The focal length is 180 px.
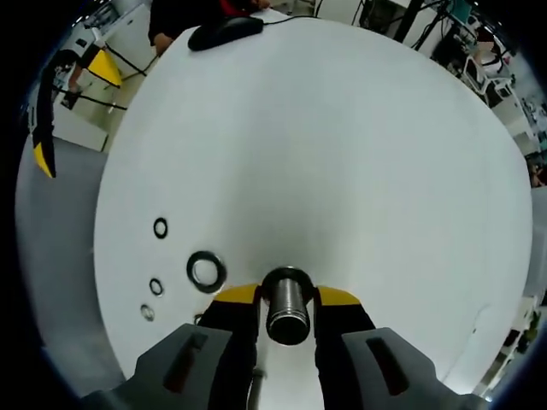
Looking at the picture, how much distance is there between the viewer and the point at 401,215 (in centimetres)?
13.2

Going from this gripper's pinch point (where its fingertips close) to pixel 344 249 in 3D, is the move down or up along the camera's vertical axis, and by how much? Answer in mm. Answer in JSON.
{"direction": "up", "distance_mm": 31}

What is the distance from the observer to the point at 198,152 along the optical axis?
0.143 metres

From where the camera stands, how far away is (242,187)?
13.8 cm

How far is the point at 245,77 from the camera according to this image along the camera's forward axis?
0.151 meters

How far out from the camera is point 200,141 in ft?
0.473

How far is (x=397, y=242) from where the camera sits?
0.129 meters

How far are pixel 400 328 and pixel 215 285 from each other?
179 mm

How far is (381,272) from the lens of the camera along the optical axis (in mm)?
127

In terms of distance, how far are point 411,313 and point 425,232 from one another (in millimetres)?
82

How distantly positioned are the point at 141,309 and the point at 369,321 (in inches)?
8.16

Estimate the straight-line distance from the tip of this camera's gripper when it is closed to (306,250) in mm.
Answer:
35

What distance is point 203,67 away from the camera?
15.7 cm

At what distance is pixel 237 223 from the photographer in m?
0.135

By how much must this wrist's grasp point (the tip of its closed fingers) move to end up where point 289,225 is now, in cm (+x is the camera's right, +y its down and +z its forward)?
(0.3, -5.0, 0.8)

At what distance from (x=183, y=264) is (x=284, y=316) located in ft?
0.352

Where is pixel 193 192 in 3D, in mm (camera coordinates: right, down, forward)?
(-72, -14, 139)

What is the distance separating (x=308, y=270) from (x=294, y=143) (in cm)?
10.0

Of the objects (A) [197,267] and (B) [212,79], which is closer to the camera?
(A) [197,267]

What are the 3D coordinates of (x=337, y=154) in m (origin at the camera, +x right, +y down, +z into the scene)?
(0.047, -0.045, 0.139)

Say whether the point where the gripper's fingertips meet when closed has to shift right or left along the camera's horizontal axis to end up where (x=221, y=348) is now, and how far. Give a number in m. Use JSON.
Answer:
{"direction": "left", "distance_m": 0.024}

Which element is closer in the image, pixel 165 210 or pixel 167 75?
pixel 165 210

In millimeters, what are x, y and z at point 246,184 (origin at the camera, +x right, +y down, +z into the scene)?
(-26, -19, 138)

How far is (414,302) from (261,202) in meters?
0.175

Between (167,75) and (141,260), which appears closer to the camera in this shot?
(141,260)
